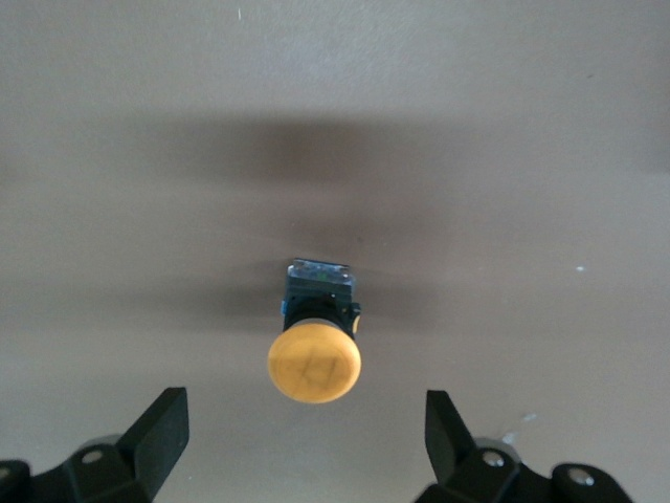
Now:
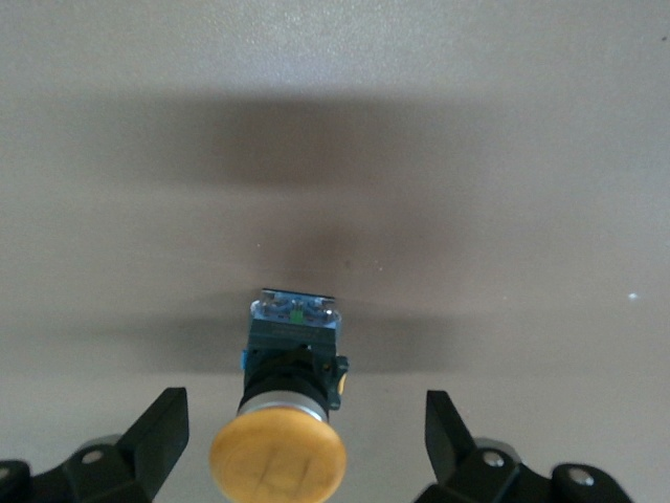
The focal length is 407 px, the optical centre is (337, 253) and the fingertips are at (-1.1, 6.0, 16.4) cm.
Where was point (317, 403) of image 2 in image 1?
[340, 327]
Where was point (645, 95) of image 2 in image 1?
[579, 116]
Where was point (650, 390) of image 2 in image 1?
[598, 346]
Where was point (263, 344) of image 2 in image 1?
[299, 292]
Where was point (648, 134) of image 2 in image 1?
[584, 144]
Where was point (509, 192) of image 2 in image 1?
[481, 187]
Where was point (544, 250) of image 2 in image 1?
[510, 232]
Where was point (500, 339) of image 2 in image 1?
[477, 301]
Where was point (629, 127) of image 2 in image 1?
[569, 138]
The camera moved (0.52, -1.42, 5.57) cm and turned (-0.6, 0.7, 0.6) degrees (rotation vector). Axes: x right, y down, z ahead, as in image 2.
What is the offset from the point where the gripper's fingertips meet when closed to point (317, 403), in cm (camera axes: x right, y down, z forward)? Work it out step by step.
Same point in image 1: (340, 327)
Lens distortion: small
Corrected for the turn = (340, 327) rotated by (0.6, -0.7, -0.6) degrees = (336, 323)
Parallax in y = 323 - 403 = -80 px
Pixels from centre = 323 - 253 = 70 px
Depth = (focal length * move down - pixels from centre * move ahead) / parallax = (407 * (-1.42) - 70 * 5.57) / (-80) = (-577.94 - 389.9) / (-80) = -967.84 / (-80) = 12.1 cm
Right of the camera = (x - centre x) * depth / focal length = (317 - 337) * 12.1 / 407 = -0.6 cm
Down from the camera = (y - centre y) * depth / focal length = (403 - 253) * 12.1 / 407 = 4.5 cm
From the fingertips = (right, down, depth) - fingertips = (-0.6, 4.5, 12.1) - (-1.1, 6.0, 16.4) = (0.5, -1.5, -4.3) cm
If I closed now, would that point be between the fingertips? no
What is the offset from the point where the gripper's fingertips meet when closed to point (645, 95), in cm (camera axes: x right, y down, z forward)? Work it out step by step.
Same point in image 1: (579, 116)
Lens distortion: small
Corrected for the turn = (579, 116) rotated by (0.6, -0.7, -0.6) degrees = (572, 110)
Parallax in x = 572 - 645 = -73 px
Pixels from centre = 572 - 337 = 235 px
Depth = (focal length * move right - pixels from centre * move ahead) / parallax = (407 * 0.52 - 235 * 5.57) / (-73) = (211.64 - 1308.95) / (-73) = -1097.31 / (-73) = 15.0 cm
Right of the camera ~ 11.5 cm
Down from the camera ~ -5.9 cm
From the fingertips = (right, down, depth) - fingertips = (11.5, -5.9, 15.0) - (-1.1, 6.0, 16.4) = (12.6, -11.9, -1.4) cm
If I closed now, would that point be between the fingertips? no
